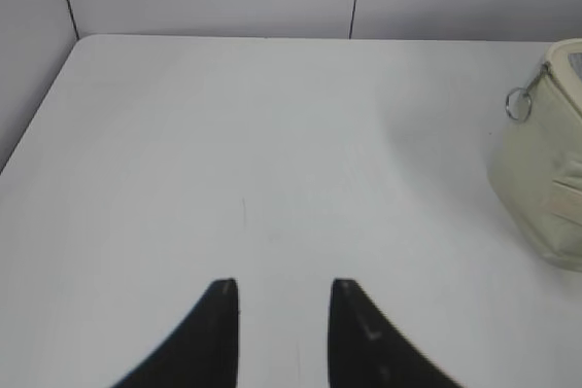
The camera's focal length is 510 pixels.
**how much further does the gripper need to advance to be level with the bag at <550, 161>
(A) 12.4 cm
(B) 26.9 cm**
B

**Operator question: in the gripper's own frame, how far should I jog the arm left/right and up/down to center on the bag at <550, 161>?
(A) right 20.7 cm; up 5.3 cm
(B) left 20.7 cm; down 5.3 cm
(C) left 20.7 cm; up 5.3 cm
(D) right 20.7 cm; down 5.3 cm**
D

